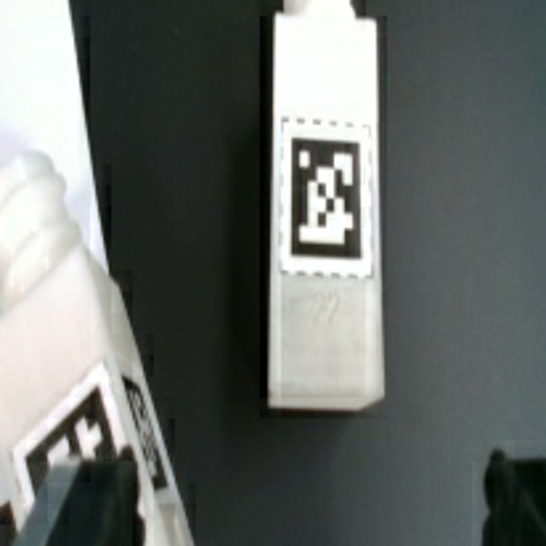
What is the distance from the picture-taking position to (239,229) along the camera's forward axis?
0.146 m

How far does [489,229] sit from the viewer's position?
5.85 inches

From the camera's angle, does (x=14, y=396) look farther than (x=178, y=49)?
No

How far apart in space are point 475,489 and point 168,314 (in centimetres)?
10.6

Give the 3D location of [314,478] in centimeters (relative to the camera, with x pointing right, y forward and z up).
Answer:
(1.3, 13.5, -3.7)

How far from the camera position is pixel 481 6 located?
0.528 ft

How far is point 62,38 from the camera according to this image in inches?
6.03

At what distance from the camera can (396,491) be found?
0.442 feet

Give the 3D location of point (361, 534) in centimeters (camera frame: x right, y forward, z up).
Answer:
(2.8, 13.3, -4.7)

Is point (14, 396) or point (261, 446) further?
point (261, 446)

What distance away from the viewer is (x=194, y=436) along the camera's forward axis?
136 millimetres

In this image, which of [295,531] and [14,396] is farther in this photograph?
[295,531]

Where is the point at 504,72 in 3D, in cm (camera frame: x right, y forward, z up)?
(8.8, 15.7, 4.3)

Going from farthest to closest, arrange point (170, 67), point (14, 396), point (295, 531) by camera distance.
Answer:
point (170, 67) > point (295, 531) > point (14, 396)

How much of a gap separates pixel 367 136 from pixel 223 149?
0.179ft

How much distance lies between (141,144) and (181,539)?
0.077 metres

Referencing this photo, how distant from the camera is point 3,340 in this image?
0.353 ft

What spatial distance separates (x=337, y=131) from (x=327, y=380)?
0.131 ft

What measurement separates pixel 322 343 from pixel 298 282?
0.011 metres

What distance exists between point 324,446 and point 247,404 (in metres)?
0.026

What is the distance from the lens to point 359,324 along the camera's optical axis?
0.110 m

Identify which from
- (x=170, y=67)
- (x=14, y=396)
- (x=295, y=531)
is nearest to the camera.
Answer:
(x=14, y=396)

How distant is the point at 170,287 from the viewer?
14.2cm
